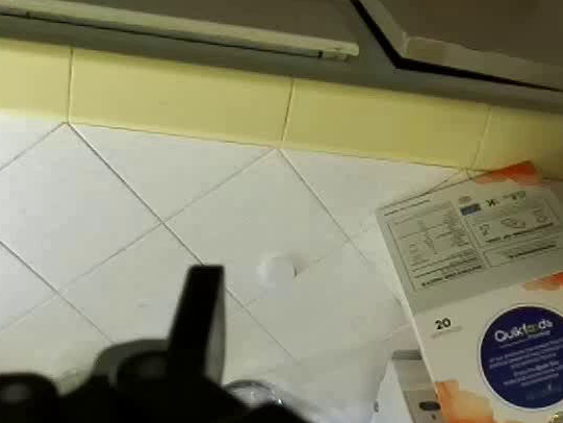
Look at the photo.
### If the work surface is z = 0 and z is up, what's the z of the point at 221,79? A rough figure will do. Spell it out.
Zero inches

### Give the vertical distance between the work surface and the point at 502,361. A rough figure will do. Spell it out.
Seven inches

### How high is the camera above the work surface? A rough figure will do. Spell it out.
Twenty-one inches

